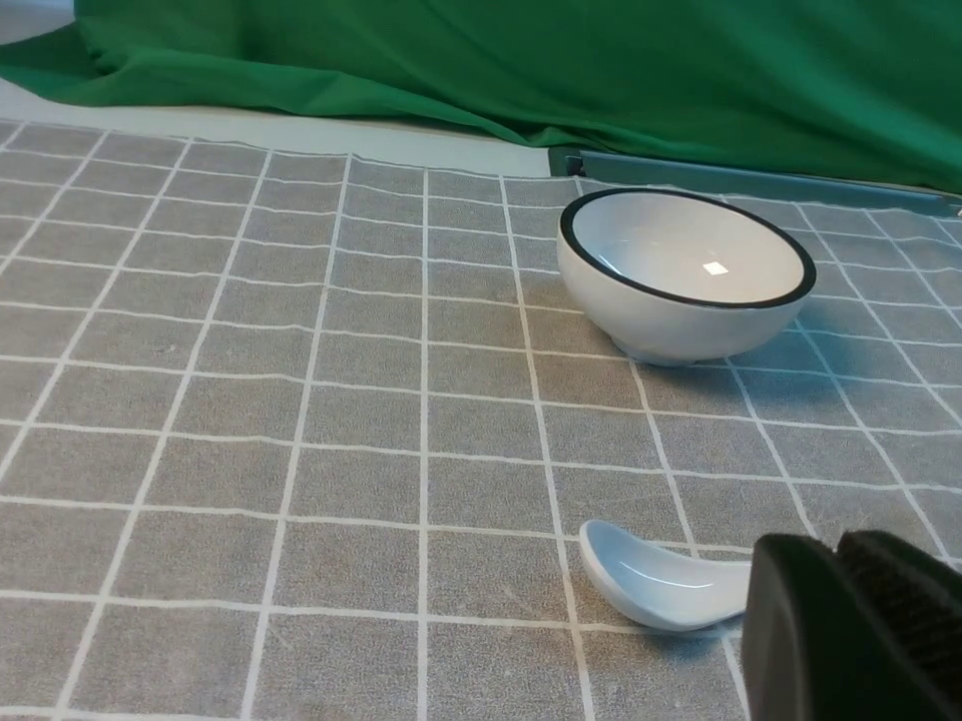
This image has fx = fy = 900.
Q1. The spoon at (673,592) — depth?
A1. 28.8 centimetres, roughly.

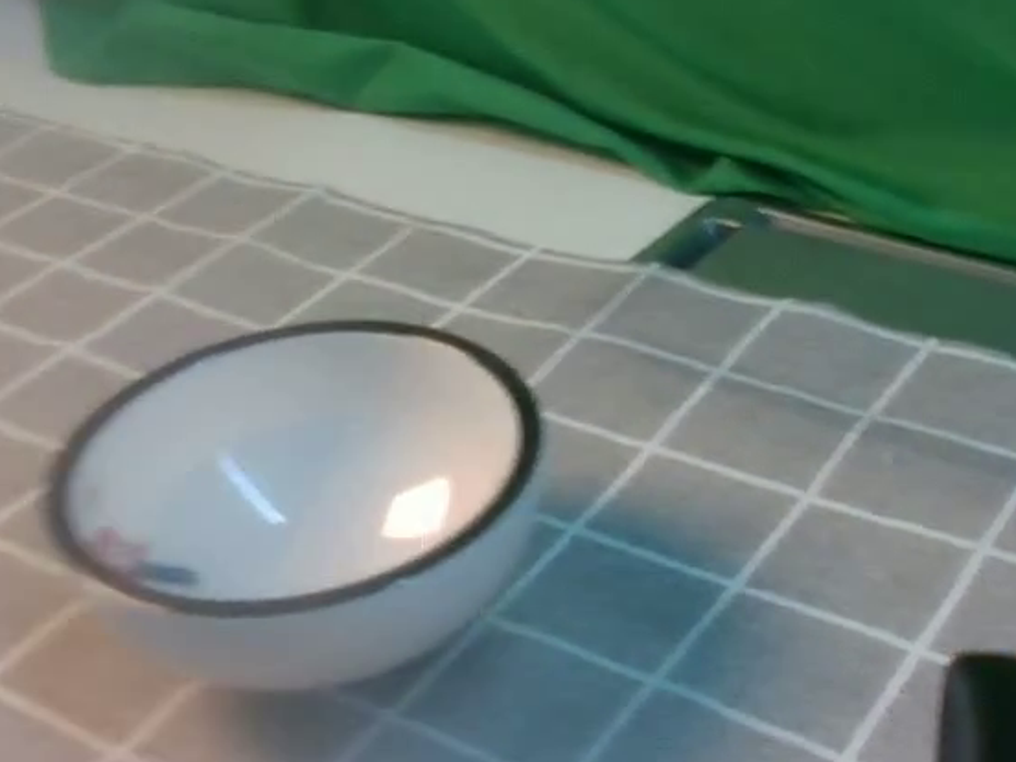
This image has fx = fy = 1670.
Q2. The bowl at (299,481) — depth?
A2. 41.4 centimetres, roughly.

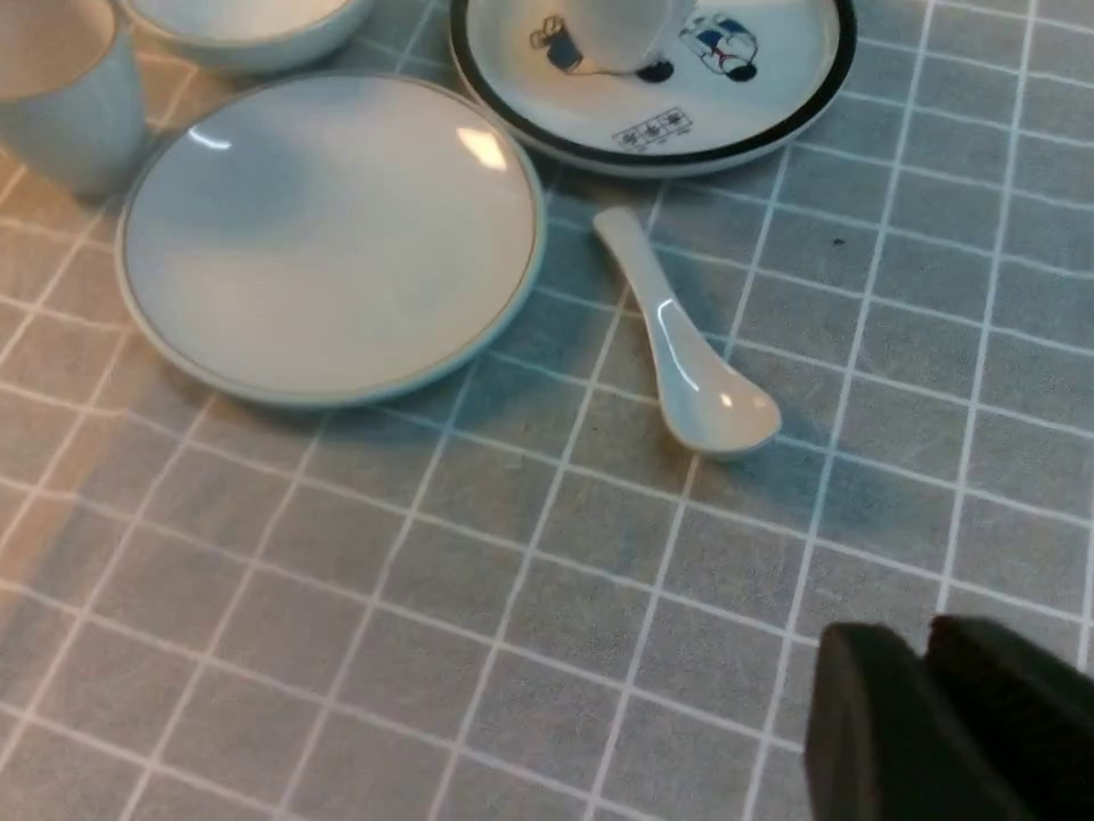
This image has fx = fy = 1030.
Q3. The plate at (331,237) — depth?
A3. 45.6 centimetres, roughly.

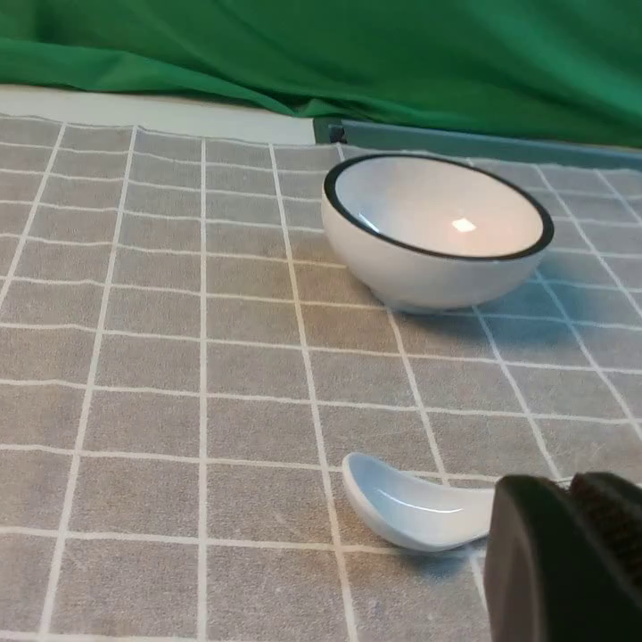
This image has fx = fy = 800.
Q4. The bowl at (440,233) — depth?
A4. 43.3 centimetres, roughly.

